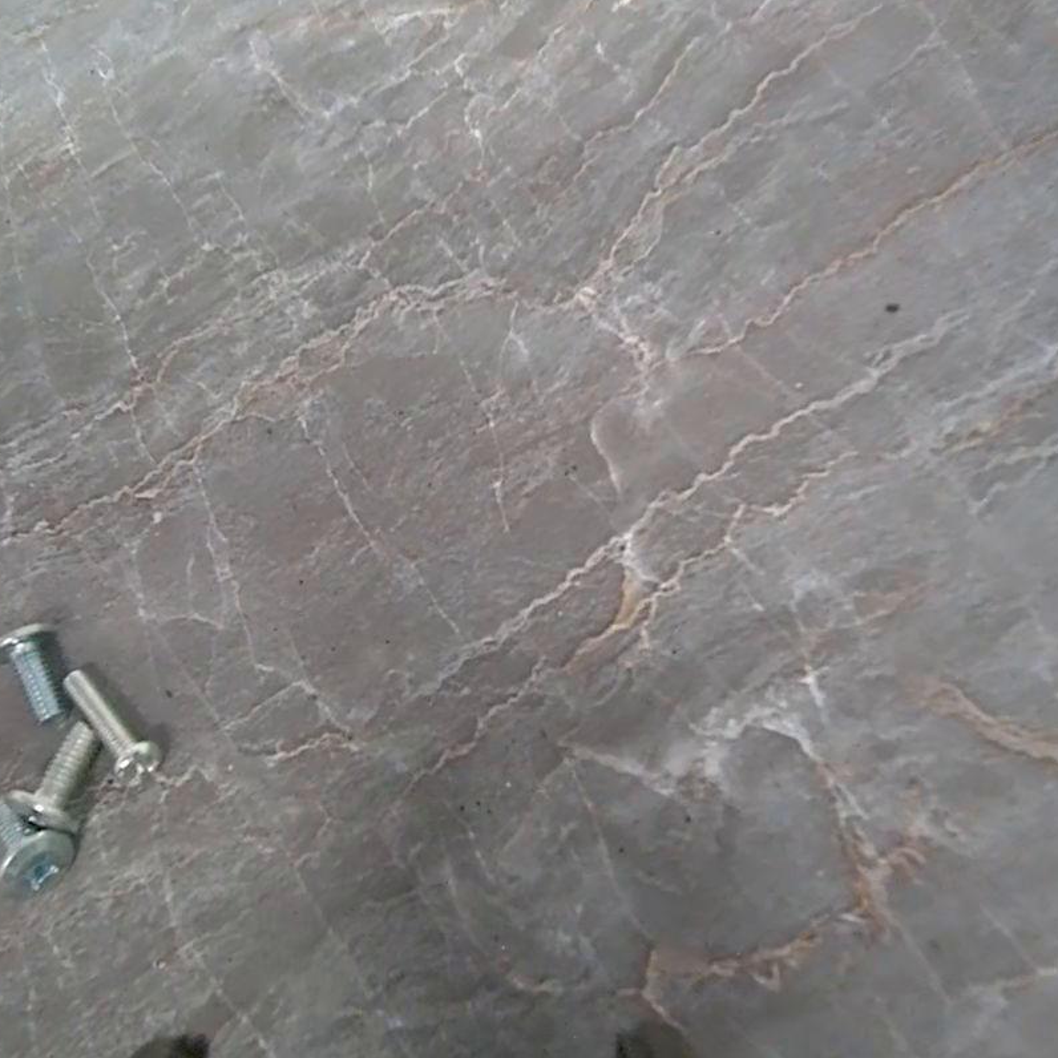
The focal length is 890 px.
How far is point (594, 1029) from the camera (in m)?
0.120
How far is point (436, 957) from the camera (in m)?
0.128
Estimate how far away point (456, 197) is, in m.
0.170
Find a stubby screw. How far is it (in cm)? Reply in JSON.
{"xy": [103, 714], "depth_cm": 15.0}
